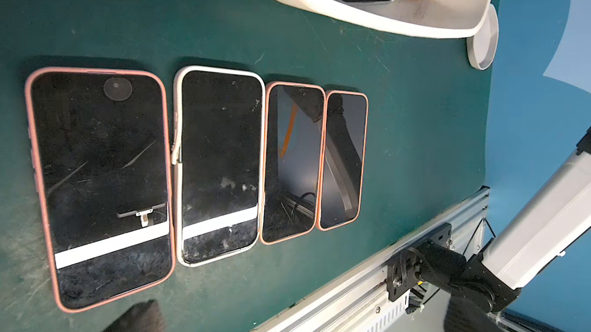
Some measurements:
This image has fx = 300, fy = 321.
1. What lateral offset do the fingertips have to make up to be aligned with the pink-cased phone at (x=37, y=73)?
left by 153 mm
2. What's the depth to the pink-cased phone at (x=37, y=73)?
170 mm
3. up or down in the cam view to aim at the pink-cased phone at (x=37, y=73)
up
